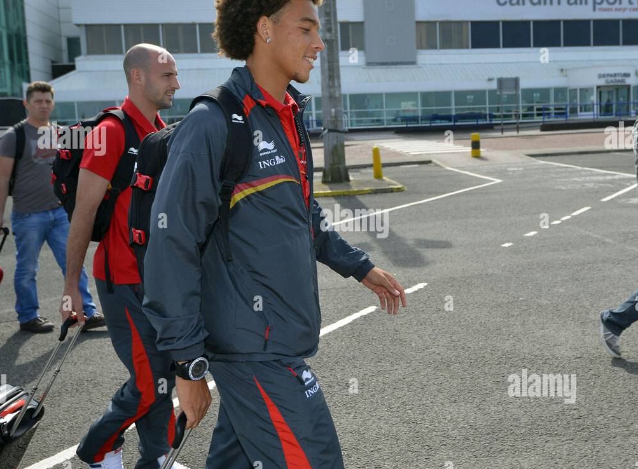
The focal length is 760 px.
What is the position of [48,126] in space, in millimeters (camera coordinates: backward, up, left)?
(-6783, 943, 2353)

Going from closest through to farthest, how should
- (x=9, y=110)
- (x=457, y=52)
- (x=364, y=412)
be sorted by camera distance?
(x=364, y=412) < (x=9, y=110) < (x=457, y=52)

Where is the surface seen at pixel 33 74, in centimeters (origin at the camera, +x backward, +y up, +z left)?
(-4912, 1010, 1796)

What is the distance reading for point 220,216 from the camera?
232 cm

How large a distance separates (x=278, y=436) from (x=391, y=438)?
191 centimetres

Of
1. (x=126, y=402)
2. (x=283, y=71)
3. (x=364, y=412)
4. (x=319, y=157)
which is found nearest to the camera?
(x=283, y=71)

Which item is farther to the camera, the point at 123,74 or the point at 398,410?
the point at 123,74

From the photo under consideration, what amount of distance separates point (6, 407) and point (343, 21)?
50.0m

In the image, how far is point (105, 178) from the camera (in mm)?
3443

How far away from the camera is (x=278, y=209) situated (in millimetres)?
2370

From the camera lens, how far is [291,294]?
2370mm

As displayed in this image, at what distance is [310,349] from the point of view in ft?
8.10

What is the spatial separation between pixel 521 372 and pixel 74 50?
183 feet

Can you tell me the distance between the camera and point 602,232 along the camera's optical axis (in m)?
10.2

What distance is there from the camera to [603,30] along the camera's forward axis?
54100mm

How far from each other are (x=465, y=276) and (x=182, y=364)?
239 inches

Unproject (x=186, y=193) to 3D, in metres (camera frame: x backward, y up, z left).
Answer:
(-2.21, 0.12, 0.38)

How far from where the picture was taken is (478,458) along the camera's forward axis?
12.4ft

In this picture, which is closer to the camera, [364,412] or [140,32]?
[364,412]

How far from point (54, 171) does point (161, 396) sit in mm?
1247

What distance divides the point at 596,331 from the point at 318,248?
149 inches

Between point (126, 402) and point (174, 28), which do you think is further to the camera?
point (174, 28)

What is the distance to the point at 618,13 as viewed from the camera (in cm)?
5355
